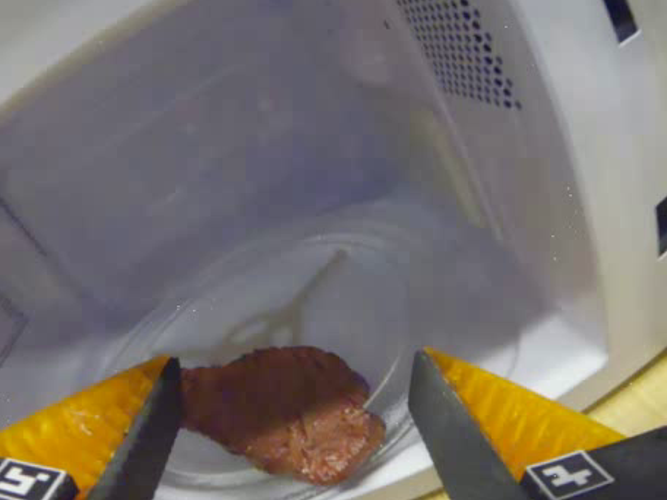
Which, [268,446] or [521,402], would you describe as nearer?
[521,402]

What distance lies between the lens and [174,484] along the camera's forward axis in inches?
7.05

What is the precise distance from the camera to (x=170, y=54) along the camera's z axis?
392mm

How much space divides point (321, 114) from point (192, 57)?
0.486ft

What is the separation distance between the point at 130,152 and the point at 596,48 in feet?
1.31

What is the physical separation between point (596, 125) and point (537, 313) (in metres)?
0.11

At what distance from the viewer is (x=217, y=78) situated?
416mm

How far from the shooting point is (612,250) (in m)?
0.13

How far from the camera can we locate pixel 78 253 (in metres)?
0.39

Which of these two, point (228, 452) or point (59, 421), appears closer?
point (59, 421)

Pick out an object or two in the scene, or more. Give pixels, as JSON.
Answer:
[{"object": "glass turntable", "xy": [357, 287]}]

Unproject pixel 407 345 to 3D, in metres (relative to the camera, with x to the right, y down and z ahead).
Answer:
(0.035, 0.051, 0.213)

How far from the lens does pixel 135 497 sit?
89mm

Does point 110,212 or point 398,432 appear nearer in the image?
point 398,432

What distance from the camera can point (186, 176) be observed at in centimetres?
42.4

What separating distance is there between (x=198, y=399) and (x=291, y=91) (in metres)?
0.36

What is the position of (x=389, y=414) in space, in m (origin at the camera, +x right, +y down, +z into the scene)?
(0.025, 0.078, 0.184)

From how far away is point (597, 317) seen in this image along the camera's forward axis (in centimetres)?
15.2
